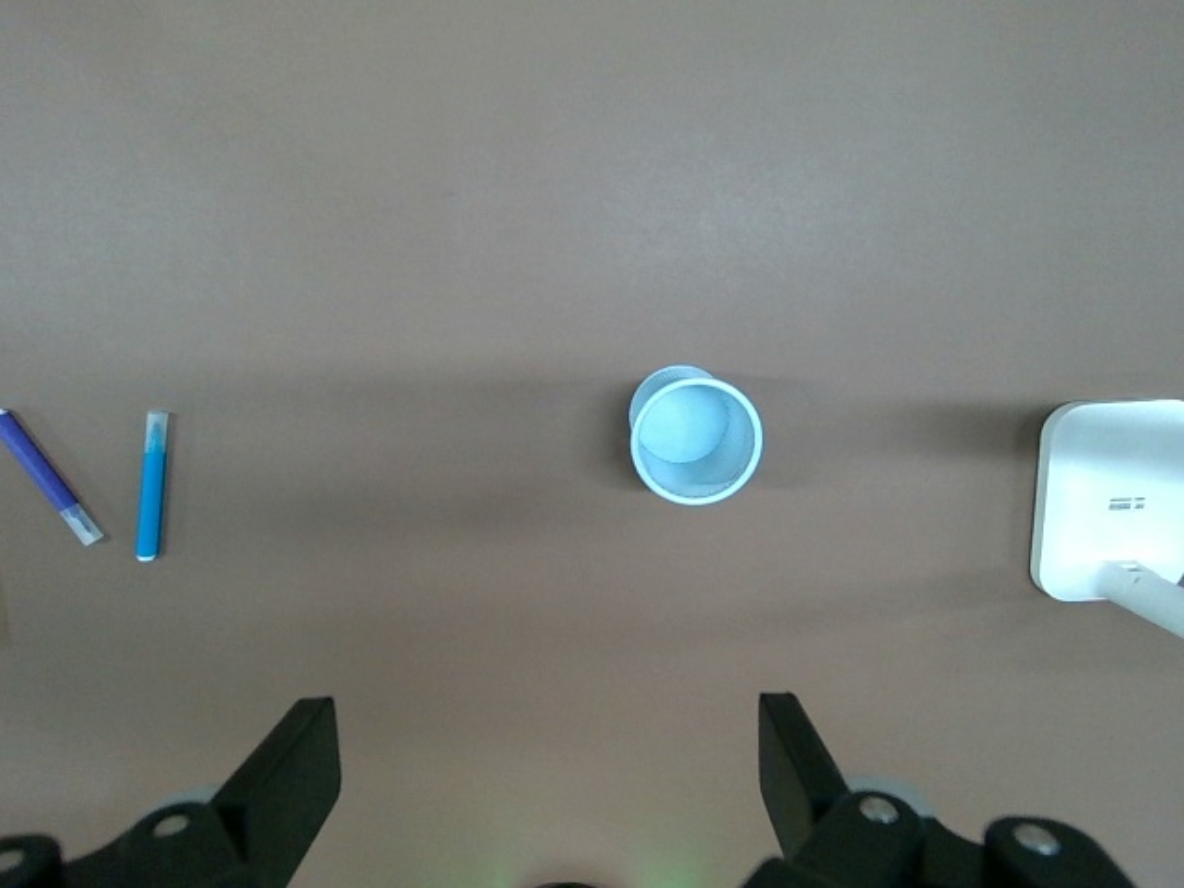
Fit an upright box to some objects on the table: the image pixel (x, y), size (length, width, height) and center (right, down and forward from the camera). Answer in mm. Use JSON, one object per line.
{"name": "light blue cup", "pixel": [696, 439], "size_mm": [94, 90, 97], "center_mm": [74, -12, 539]}

